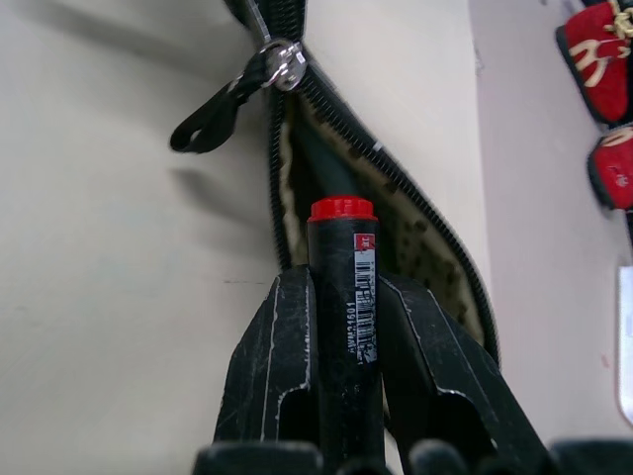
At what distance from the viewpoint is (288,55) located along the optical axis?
12.8 centimetres

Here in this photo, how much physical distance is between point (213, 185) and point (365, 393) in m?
0.134

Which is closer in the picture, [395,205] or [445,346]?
[445,346]

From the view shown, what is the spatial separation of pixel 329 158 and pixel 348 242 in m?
0.059

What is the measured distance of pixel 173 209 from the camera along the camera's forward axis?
17.5 centimetres

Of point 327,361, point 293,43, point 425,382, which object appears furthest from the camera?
point 293,43

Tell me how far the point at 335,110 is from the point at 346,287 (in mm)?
69

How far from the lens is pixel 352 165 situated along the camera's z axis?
0.138m

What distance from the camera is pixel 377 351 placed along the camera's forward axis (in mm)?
87

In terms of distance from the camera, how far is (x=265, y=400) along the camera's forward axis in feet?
0.188

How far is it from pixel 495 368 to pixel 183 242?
0.467 feet

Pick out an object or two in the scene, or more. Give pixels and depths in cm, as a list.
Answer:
- zipper pull strap (213,113): 15.0 cm
- red marker (346,298): 8.6 cm

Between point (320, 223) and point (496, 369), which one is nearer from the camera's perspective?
point (496, 369)

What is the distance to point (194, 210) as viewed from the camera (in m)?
0.181

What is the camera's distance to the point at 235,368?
2.51 inches

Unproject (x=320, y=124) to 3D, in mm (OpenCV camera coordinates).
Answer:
(3, -39, 134)

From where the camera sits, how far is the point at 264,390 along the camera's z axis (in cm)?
5.9

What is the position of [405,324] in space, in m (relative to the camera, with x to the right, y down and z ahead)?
(0.018, 0.016, 0.073)
